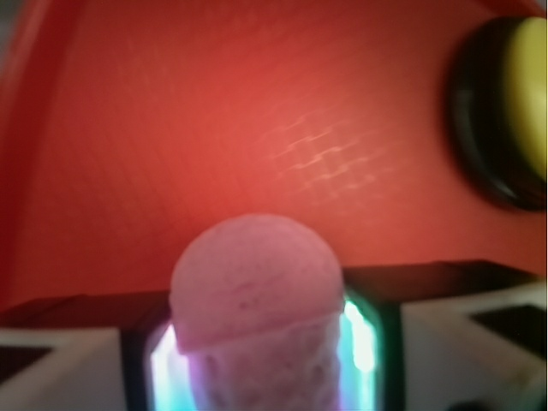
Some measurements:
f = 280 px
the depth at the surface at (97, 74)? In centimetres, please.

approx. 11.0 cm

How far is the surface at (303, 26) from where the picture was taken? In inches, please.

approx. 4.3 in

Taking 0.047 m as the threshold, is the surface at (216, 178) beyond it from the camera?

yes

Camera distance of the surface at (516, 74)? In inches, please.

approx. 3.1 in

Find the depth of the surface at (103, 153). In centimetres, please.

approx. 11.3 cm

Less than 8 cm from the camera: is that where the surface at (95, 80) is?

no

